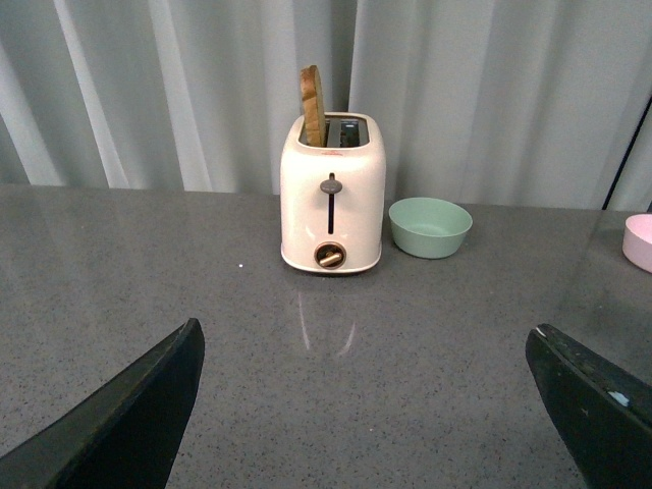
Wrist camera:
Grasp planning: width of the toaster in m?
0.122 m
